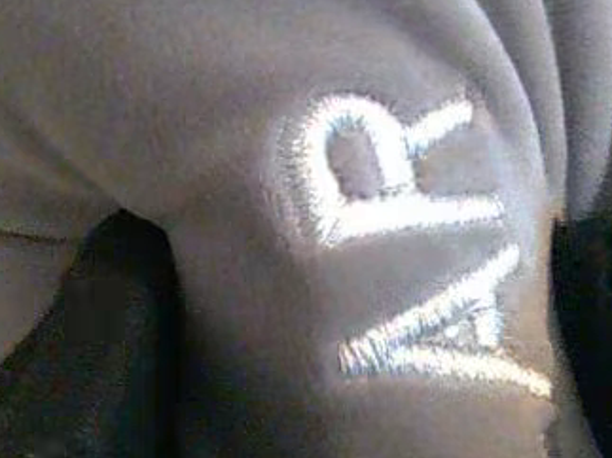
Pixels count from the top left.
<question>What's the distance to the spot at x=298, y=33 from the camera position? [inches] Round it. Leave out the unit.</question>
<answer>3</answer>
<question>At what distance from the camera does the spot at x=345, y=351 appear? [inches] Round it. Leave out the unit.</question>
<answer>3</answer>
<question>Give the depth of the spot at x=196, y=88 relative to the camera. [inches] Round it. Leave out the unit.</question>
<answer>3</answer>
